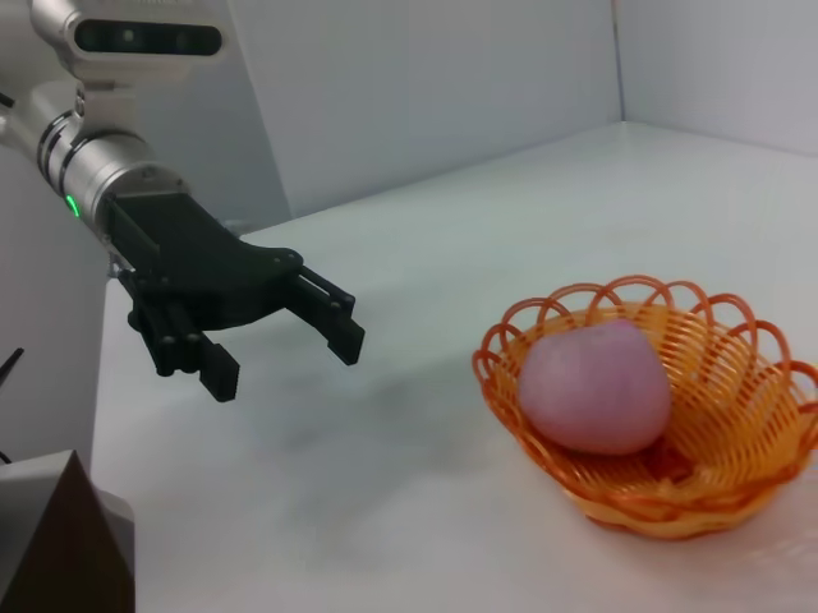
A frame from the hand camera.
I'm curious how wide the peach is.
60 millimetres
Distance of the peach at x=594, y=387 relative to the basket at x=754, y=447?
65 millimetres
